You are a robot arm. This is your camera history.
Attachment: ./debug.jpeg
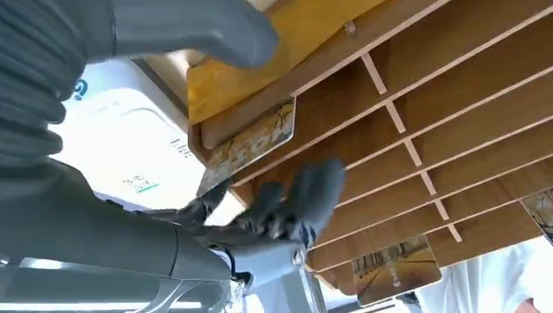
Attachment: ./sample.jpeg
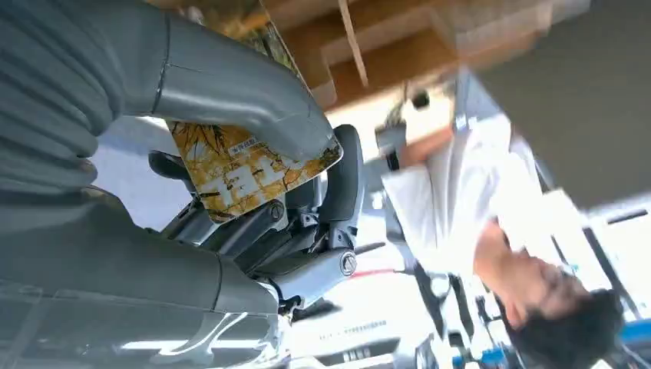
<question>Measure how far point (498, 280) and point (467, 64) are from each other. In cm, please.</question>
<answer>60.4 centimeters</answer>
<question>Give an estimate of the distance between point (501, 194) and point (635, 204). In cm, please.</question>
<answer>58.0 centimeters</answer>
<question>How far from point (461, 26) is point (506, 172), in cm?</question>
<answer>68.7 centimeters</answer>
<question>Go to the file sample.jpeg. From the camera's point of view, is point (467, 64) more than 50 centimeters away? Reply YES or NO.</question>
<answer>NO</answer>
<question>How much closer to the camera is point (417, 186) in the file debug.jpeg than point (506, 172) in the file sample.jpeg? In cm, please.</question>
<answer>58.4 centimeters</answer>
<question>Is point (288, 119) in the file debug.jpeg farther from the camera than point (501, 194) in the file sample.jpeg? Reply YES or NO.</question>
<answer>NO</answer>
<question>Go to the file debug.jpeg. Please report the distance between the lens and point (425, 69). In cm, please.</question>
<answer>14.0 centimeters</answer>
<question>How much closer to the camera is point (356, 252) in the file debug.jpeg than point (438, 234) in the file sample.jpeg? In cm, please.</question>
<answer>54.7 centimeters</answer>
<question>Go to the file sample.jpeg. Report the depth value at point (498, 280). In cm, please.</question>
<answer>67.5 centimeters</answer>
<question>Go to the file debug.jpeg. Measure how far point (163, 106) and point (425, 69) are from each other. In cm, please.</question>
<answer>14.5 centimeters</answer>
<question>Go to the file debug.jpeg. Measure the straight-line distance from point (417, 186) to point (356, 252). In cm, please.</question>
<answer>6.3 centimeters</answer>
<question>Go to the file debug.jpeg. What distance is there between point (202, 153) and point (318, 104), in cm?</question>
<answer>6.8 centimeters</answer>
